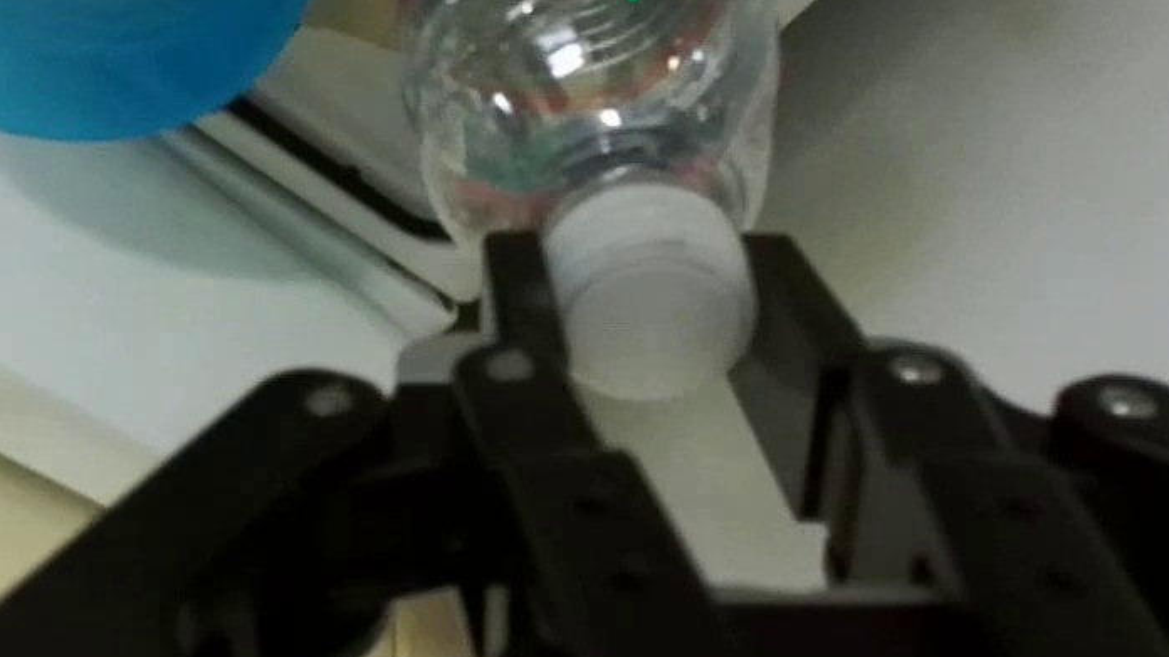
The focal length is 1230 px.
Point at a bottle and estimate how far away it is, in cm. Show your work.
Location: (592, 64)
Endpoints: (403, 80), (775, 12)
Size in pixels = √((775 − 403)² + (80 − 12)²) = 378 px
True size ≈ 5.8 cm
Distance = focal length × true size ÷ size in pixels = 1230 × 5.8 ÷ 378 = 18.9 cm
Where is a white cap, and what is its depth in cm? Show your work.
Location: (644, 249)
Endpoints: (629, 184), (677, 395)
Size in pixels = √((677 − 629)² + (395 − 184)²) = 216 px
True size ≈ 2.8 cm
Distance = focal length × true size ÷ size in pixels = 1230 × 2.8 ÷ 216 = 15.9 cm
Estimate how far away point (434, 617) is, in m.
0.449
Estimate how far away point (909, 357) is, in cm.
12.9
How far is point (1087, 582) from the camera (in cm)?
8.9
